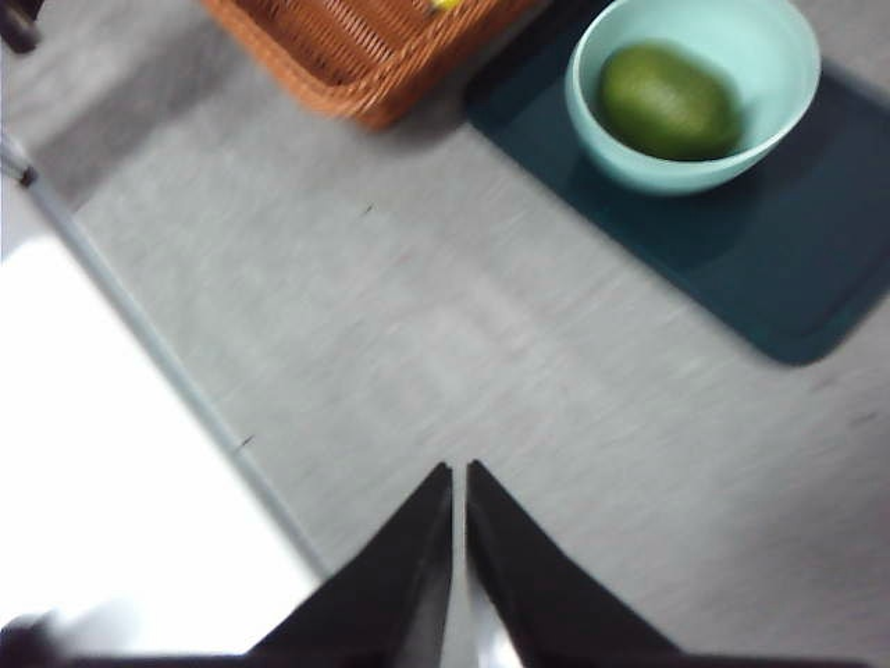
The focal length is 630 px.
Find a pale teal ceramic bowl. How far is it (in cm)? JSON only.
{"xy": [758, 42], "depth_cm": 34.6}
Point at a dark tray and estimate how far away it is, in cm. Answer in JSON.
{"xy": [780, 251], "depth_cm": 34.2}
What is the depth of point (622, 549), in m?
0.311
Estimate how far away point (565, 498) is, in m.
0.324
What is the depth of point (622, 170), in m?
0.343
